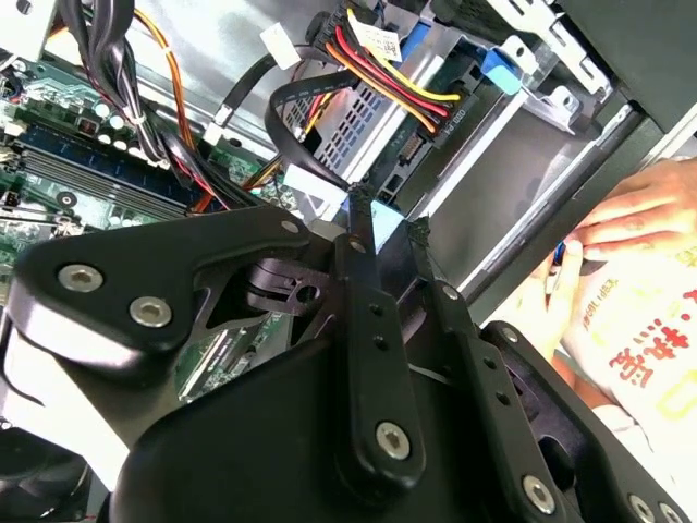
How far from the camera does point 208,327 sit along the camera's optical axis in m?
0.096

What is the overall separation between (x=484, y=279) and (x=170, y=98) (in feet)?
0.727

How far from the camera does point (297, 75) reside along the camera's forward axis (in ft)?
0.887

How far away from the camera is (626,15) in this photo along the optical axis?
0.496 ft

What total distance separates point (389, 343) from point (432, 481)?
0.025 meters

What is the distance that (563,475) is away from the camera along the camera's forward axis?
90 mm

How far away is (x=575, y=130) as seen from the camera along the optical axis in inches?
7.42

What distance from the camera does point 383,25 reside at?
211mm

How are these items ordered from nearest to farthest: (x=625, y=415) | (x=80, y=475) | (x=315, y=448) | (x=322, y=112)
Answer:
1. (x=315, y=448)
2. (x=322, y=112)
3. (x=80, y=475)
4. (x=625, y=415)

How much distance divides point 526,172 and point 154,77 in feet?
0.758

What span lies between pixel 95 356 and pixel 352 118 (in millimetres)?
174

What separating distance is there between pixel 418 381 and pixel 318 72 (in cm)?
22.2

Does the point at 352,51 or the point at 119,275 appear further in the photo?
the point at 352,51

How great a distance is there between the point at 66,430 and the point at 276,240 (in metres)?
0.054

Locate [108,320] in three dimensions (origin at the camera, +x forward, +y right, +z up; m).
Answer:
(0.063, -0.035, -0.009)

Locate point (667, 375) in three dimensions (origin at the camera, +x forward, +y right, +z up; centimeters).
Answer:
(52.1, 39.1, -14.2)

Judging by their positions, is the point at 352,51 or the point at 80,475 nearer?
the point at 352,51

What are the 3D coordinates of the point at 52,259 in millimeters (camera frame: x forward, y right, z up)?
(68, -47, 0)

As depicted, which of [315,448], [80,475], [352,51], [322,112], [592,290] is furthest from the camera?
[592,290]

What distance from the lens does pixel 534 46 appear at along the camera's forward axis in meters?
0.165

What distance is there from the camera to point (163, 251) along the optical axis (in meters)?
0.081

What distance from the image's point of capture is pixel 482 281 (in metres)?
0.221

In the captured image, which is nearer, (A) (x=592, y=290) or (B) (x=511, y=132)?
(B) (x=511, y=132)
